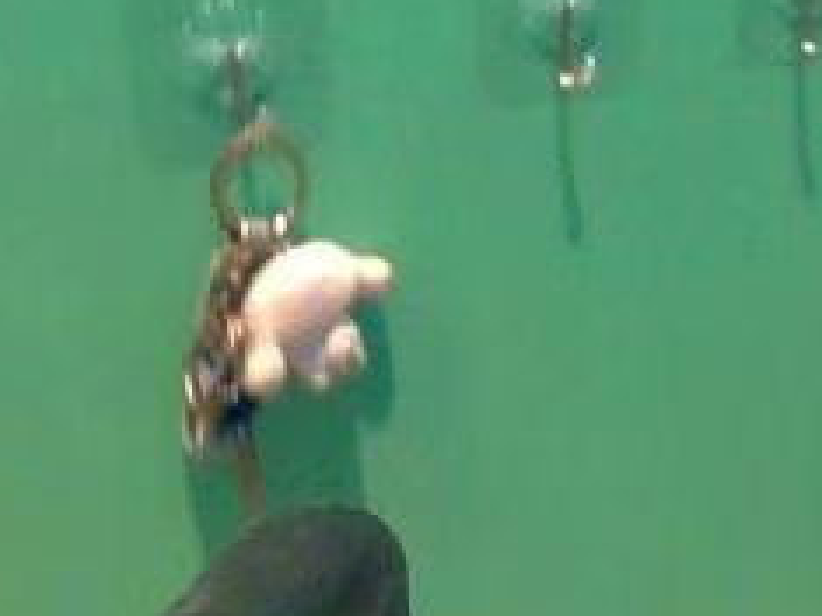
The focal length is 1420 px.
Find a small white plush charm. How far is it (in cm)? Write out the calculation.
Location: (302, 334)
Edges: (316, 243), (316, 386)
Size in the image = 386 - 243 = 143 px
Actual size ≈ 3.8 cm
Depth = focal length * actual size / size in the image = 1420 * 3.8 / 143 = 37.7 cm
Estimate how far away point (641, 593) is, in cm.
51.3
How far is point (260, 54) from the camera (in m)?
0.357
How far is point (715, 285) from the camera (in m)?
0.471
